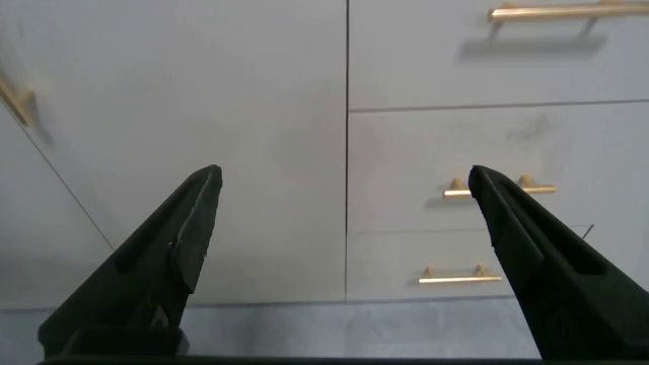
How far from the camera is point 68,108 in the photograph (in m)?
0.316

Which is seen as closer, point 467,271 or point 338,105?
point 338,105

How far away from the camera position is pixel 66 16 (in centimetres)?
26.1

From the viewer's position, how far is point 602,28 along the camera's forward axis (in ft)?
0.897

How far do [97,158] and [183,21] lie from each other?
0.629ft

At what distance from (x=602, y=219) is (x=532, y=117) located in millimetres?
219

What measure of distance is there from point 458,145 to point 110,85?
0.344m

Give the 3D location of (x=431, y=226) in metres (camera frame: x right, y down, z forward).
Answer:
(0.142, 0.057, 0.437)

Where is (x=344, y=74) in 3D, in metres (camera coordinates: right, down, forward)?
(0.018, -0.097, 0.296)

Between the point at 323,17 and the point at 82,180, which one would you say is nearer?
the point at 323,17

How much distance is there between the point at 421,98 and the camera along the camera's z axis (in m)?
0.312

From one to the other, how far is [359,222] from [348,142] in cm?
12.6

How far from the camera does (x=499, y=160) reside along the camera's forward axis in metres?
0.364

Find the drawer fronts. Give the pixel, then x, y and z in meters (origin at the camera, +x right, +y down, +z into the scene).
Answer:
[487,151], at (0.175, -0.034, 0.355)

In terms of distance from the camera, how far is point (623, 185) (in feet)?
1.282

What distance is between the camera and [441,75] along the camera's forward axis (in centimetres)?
29.7

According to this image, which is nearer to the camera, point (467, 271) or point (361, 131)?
point (361, 131)

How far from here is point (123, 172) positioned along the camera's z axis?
1.216 ft
